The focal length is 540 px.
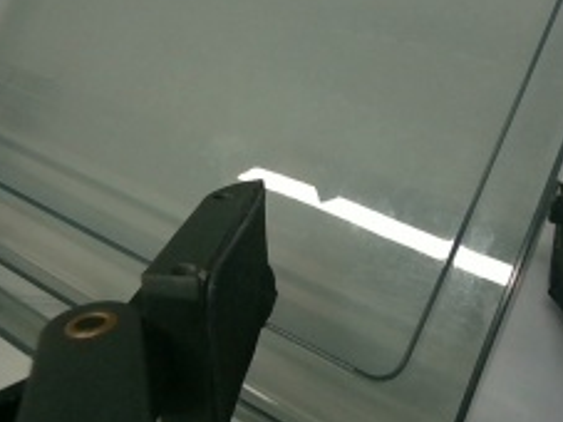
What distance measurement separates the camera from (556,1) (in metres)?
0.114

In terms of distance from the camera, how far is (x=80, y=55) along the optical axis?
17.7 cm

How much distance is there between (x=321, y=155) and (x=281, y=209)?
1.6 centimetres

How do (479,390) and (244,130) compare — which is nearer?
(479,390)

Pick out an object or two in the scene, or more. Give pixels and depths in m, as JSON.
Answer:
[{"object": "lid panel", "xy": [251, 78], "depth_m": 0.147}]

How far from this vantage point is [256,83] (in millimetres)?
146

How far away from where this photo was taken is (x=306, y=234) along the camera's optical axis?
128 millimetres

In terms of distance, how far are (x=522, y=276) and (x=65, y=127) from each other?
5.35 inches

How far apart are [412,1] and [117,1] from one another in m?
0.096

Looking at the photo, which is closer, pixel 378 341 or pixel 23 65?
pixel 378 341

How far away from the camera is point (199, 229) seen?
0.255 ft

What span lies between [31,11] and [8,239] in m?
0.080

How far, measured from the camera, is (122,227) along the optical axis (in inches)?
5.91

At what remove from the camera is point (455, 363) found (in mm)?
107

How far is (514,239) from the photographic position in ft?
0.339

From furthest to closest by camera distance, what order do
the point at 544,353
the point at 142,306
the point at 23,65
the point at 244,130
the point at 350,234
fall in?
the point at 23,65 → the point at 244,130 → the point at 350,234 → the point at 544,353 → the point at 142,306

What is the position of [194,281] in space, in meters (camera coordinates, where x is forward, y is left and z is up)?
(0.066, 0.010, -0.008)

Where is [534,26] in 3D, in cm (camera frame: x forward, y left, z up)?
(11.5, -5.8, 4.3)
